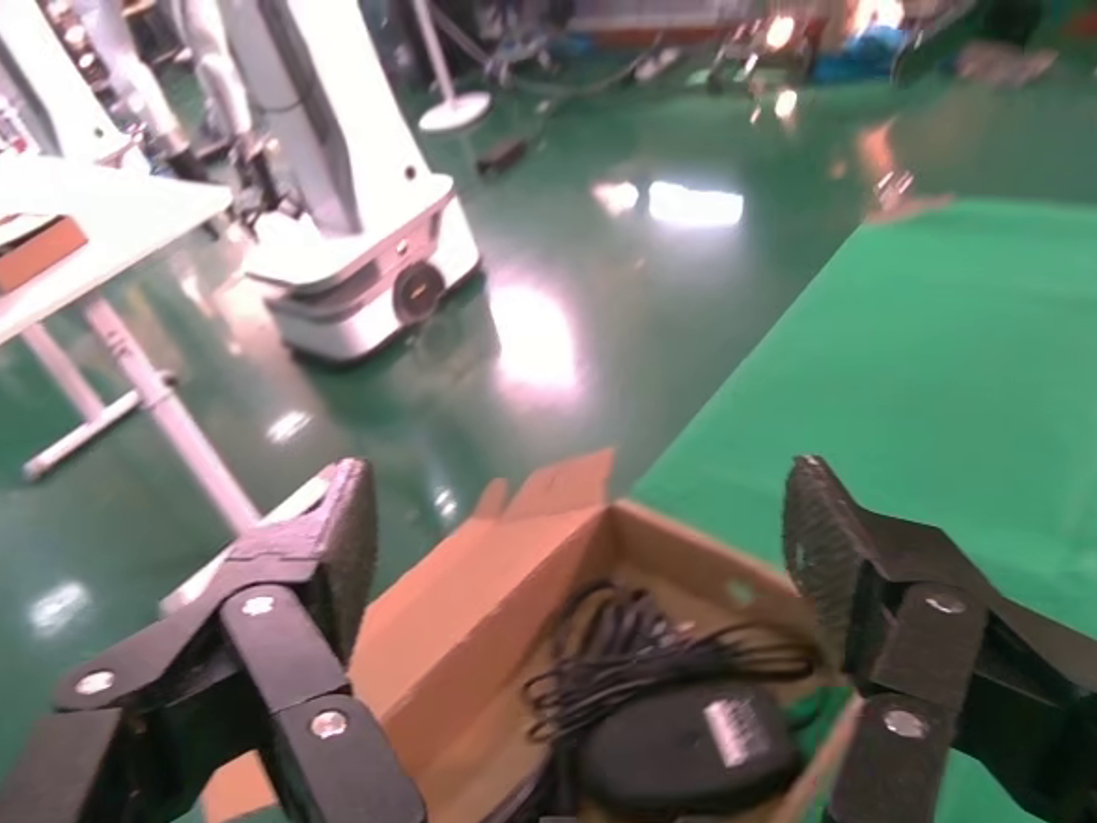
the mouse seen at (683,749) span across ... 0.060 meters.
